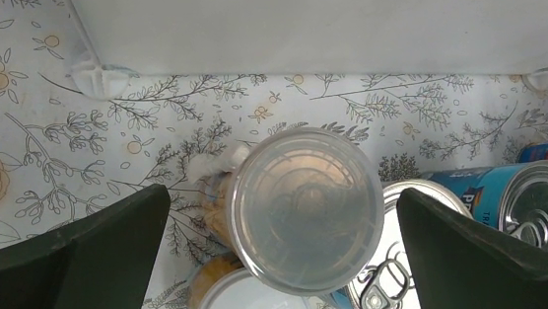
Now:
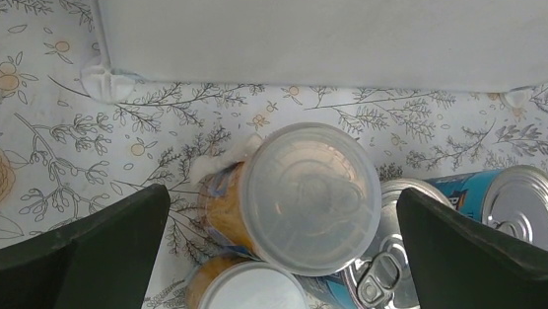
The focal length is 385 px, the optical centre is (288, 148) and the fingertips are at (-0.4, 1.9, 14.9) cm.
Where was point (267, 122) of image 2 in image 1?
[270, 114]
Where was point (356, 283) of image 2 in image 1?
[359, 294]
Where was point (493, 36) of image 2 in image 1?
[515, 17]
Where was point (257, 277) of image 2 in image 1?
[255, 285]
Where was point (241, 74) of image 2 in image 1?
[240, 65]
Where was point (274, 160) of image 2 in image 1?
[264, 171]
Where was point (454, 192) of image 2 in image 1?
[469, 188]
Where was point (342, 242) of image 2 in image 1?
[340, 258]
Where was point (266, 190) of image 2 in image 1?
[256, 204]
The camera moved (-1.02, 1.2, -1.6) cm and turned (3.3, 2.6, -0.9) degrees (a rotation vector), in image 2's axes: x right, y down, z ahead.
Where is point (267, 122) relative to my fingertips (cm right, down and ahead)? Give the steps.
Same point in image 1: (270, 114)
Lens distortion: small
Corrected for the turn = (270, 114) rotated by (-3.3, -2.6, 0.9) degrees = (253, 136)
Disparity in x = 253 - 267 = -14 px
Pixels from centre = 253 - 288 = -35 px
Depth = (focal length × move right - pixels from centre × move ahead) / disparity = (385 × (-1.02) - (-35) × (-1.6)) / (-14) = (-392.7 - 56) / (-14) = -448.7 / (-14) = 32.0 cm
Right of the camera = (x - centre x) × depth / focal length = (267 - 288) × 32.0 / 385 = -1.7 cm
Down from the camera = (y - centre y) × depth / focal length = (122 - 148) × 32.0 / 385 = -2.2 cm
From the fingertips = (right, down, depth) - fingertips = (-1.7, -2.2, 32.0) - (-0.4, 1.9, 14.9) = (-1.3, -4.1, 17.1) cm
Between the fingers? no
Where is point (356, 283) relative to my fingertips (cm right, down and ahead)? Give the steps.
Same point in image 1: (359, 294)
Lens distortion: small
Corrected for the turn = (359, 294) rotated by (-3.3, -2.6, 0.9) degrees = (340, 320)
Disparity in y = 320 - 283 = 37 px
Pixels from centre = 320 - 148 = 172 px
Depth = (focal length × move down - pixels from centre × move ahead) / disparity = (385 × 1.2 - 172 × (-1.6)) / 37 = (462 - (-275.2)) / 37 = 737.2 / 37 = 19.9 cm
Right of the camera = (x - centre x) × depth / focal length = (356 - 288) × 19.9 / 385 = 3.5 cm
Down from the camera = (y - centre y) × depth / focal length = (283 - 148) × 19.9 / 385 = 7.0 cm
From the fingertips = (right, down, depth) - fingertips = (3.5, 7.0, 19.9) - (-0.4, 1.9, 14.9) = (3.9, 5.1, 5.0) cm
Between the fingers? no
